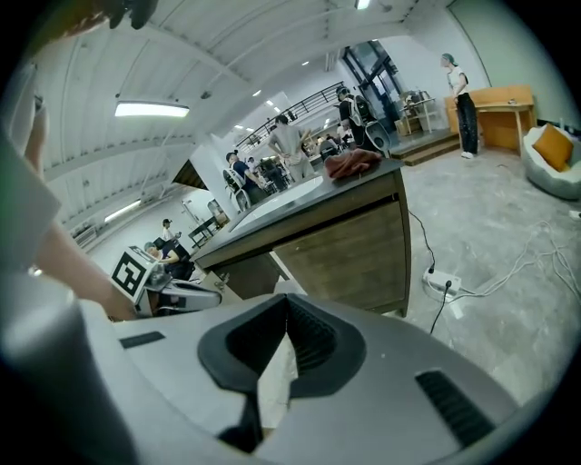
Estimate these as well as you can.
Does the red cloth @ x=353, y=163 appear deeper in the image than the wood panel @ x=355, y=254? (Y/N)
N
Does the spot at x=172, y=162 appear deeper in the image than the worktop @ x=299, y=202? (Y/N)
Y
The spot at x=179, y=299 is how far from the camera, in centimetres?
around 17.4 centimetres
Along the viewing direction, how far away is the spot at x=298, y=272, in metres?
around 0.436 metres
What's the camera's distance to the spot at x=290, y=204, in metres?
around 0.359 metres
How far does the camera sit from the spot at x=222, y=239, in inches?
around 18.1 inches
